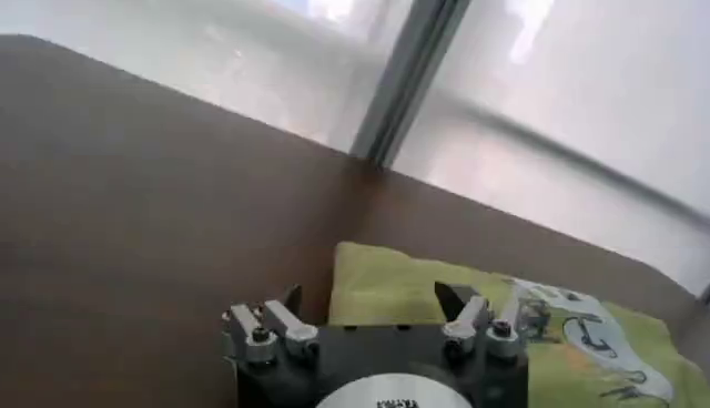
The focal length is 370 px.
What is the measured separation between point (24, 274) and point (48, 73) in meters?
0.328

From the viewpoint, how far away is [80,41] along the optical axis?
0.605 metres

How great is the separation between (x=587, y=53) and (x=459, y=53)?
0.264 m

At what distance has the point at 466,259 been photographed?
1.296ft

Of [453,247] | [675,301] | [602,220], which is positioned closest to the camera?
[453,247]

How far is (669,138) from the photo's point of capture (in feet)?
2.756

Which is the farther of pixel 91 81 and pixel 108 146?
pixel 91 81

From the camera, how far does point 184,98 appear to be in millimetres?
504

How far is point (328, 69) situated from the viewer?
69.4 cm

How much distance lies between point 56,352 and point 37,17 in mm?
676

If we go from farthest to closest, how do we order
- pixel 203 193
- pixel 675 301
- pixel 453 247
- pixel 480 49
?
1. pixel 480 49
2. pixel 675 301
3. pixel 453 247
4. pixel 203 193

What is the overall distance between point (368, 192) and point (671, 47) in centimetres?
75.2

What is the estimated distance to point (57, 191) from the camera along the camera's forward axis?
23.9cm

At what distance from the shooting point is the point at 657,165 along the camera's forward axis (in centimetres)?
87.3

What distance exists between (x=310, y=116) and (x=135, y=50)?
1.050 feet

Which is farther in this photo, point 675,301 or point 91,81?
point 675,301

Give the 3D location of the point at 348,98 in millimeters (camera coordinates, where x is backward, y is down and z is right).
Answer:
(-726, -211, -7)

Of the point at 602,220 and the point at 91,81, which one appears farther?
the point at 602,220

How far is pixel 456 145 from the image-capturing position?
81.2cm

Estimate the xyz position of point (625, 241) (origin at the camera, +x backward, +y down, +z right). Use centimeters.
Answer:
(-97.6, 9.9, 73.2)

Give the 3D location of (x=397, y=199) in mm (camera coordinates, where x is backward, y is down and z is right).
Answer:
(-482, -7, 59)

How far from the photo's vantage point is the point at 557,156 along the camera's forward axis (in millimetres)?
842

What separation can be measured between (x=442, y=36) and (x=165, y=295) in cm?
68.3
